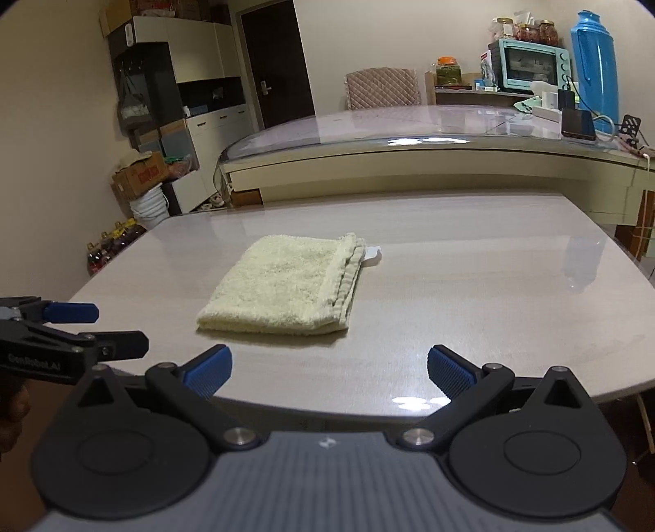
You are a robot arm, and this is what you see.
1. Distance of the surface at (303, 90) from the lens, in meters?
3.013 meters
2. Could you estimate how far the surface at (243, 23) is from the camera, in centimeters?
260.4 centimeters
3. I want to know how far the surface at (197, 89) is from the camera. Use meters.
2.543 meters
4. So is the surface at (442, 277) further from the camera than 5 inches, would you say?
yes
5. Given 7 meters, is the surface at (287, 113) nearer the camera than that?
yes
